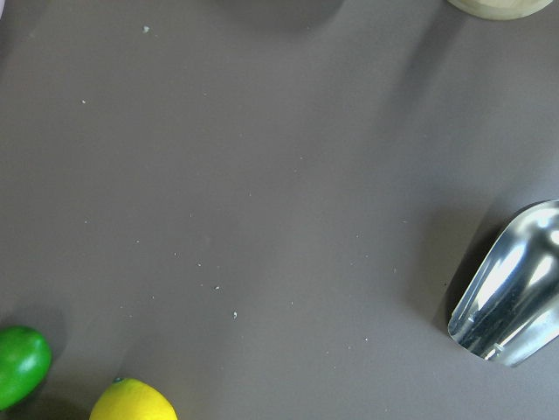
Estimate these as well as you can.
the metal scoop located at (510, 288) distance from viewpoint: 34cm
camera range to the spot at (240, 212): 35cm
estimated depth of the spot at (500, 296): 34cm
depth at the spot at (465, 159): 36cm
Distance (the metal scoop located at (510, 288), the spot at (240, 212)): 23cm
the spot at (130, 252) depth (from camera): 34cm
